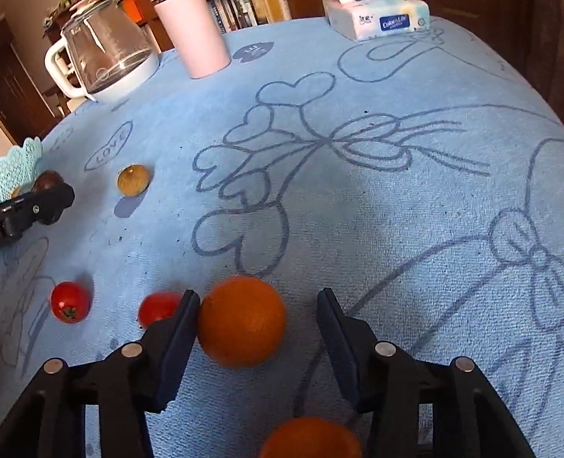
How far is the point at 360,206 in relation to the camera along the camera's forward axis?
0.150 meters

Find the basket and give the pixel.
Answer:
(10, 170)

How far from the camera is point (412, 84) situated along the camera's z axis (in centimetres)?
20.8

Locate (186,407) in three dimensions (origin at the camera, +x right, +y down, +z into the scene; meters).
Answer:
(-0.042, 0.083, 0.105)

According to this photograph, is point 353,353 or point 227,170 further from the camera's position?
point 227,170

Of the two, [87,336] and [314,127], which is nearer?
[87,336]

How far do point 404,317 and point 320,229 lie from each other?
6.3 centimetres

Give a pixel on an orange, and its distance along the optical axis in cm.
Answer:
(241, 321), 9.7 cm

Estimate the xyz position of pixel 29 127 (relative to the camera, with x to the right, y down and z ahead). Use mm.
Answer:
(-4698, -1916, 3371)

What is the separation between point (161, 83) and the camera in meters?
0.347

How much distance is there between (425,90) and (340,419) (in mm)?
246

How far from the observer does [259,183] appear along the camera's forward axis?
17.8cm

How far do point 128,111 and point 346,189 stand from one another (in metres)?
0.322

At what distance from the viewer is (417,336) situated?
105 millimetres

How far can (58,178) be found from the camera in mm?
160

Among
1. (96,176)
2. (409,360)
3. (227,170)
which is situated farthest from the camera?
(96,176)

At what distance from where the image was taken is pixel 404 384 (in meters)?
0.059

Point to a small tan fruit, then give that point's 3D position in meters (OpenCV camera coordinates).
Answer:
(133,180), at (-0.115, -0.038, 0.194)

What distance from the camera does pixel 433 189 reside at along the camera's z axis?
146mm

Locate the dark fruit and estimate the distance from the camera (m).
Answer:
(46, 182), 0.155 m

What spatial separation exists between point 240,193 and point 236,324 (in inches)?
3.91
